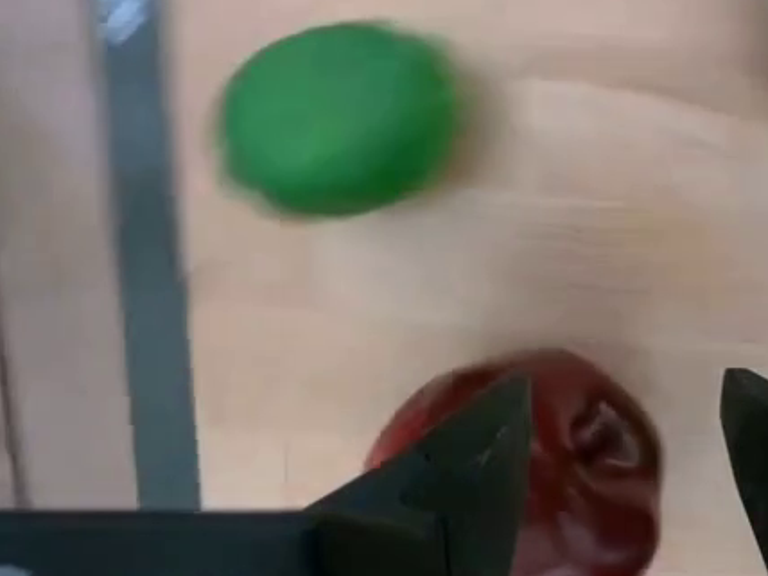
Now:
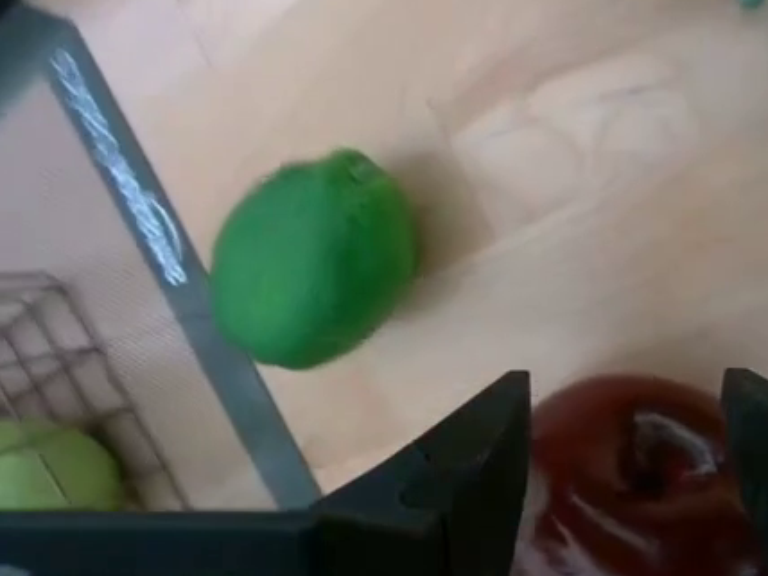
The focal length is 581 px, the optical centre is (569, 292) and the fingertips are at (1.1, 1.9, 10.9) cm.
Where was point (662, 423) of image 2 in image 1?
[614, 419]
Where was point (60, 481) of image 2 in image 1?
out of view
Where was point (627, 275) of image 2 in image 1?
[605, 277]
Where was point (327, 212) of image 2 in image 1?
[402, 97]
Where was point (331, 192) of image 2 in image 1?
[411, 79]
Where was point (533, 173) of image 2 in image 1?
[575, 153]
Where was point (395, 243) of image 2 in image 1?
[433, 151]
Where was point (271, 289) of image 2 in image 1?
[317, 138]
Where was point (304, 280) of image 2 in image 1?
[346, 144]
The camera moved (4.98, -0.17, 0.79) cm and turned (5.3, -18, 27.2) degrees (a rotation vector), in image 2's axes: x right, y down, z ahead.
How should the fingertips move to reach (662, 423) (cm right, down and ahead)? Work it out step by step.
Same point in image 1: (614, 419)
Lens distortion: small
Without the rotation = (614, 419) rotated by (-5.3, 18, -27.2) degrees = (881, 405)
Disparity in x = 881 − 662 = 219 px
Pixels from centre = 881 − 569 = 312 px
Depth = (focal length × move right − pixels from centre × move ahead) / disparity = (581 × 4.98 − 312 × 0.79) / 219 = (2893.38 − 246.48) / 219 = 2646.9 / 219 = 12.1 cm
Right of the camera = (x − centre x) × depth / focal length = (662 − 569) × 12.1 / 581 = 1.9 cm
Down from the camera = (y − centre y) × depth / focal length = (423 − 292) × 12.1 / 581 = 2.7 cm
Offset = (right, down, depth) − fingertips = (1.9, 2.7, 12.1) − (1.1, 1.9, 10.9) = (0.8, 0.8, 1.2) cm
Between the fingers? maybe
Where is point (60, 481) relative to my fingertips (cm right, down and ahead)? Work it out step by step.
Same point in image 1: out of view, so can't triangulate
Estimated depth ≈ 22.0 cm
Right of the camera ≈ -19.5 cm
Down from the camera ≈ 7.3 cm
Offset = (right, down, depth) − fingertips = (-19.5, 7.3, 22.0) − (1.1, 1.9, 10.9) = (-20.6, 5.4, 11.1) cm
Between the fingers? no
